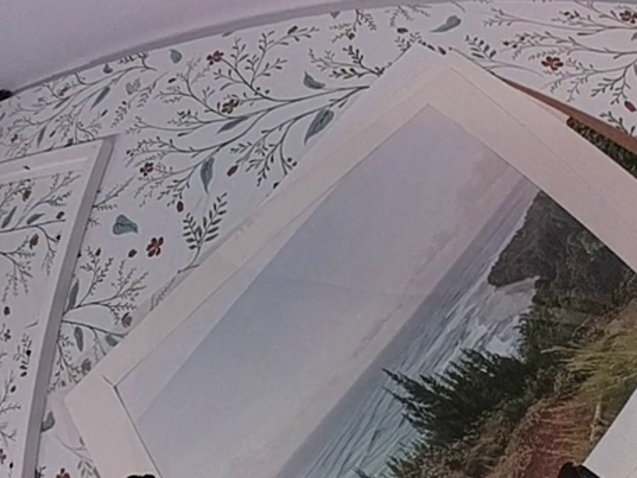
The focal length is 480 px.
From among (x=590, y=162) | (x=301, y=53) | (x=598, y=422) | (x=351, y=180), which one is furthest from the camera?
(x=301, y=53)

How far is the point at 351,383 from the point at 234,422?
79mm

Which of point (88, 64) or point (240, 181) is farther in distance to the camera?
point (88, 64)

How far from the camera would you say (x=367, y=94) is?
0.34 metres

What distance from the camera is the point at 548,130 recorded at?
0.919 feet

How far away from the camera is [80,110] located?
482 mm

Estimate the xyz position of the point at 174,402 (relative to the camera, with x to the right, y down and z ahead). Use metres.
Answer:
(-0.097, 0.107, 0.295)

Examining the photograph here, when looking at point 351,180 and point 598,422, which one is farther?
point 351,180

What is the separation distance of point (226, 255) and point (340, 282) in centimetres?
8.7

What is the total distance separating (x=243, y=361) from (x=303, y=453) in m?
0.07

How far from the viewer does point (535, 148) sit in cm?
27.8

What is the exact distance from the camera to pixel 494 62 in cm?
31.9

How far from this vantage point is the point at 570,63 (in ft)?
0.97

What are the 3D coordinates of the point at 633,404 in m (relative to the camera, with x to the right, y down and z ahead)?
(0.165, 0.086, 0.201)

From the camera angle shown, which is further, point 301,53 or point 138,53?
point 138,53

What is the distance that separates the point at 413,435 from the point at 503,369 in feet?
0.20

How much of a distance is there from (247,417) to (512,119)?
0.840 feet

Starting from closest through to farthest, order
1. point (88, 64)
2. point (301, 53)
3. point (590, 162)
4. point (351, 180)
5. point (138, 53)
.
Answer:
point (590, 162) → point (351, 180) → point (301, 53) → point (138, 53) → point (88, 64)

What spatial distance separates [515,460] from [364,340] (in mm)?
108

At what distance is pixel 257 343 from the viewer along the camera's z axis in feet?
0.95

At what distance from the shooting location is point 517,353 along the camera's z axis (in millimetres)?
236

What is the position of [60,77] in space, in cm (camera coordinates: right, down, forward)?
(-33.9, -21.3, 54.0)

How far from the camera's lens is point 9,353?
37.5 cm
